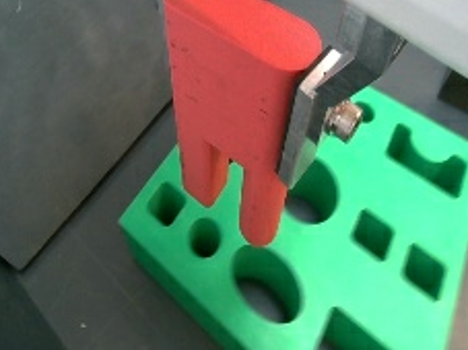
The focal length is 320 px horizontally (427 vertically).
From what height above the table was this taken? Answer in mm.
Approx. 276 mm.
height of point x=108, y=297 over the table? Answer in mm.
Approx. 0 mm.
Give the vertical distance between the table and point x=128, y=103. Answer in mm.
Approx. 30 mm.
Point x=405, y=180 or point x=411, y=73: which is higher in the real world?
Point x=405, y=180.
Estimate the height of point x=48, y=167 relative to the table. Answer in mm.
Approx. 39 mm.
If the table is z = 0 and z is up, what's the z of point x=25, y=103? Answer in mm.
Approx. 74 mm.
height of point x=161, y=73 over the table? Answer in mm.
Approx. 27 mm.
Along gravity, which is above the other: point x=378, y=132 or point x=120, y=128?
Point x=378, y=132.
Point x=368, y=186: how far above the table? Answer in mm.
Approx. 49 mm.
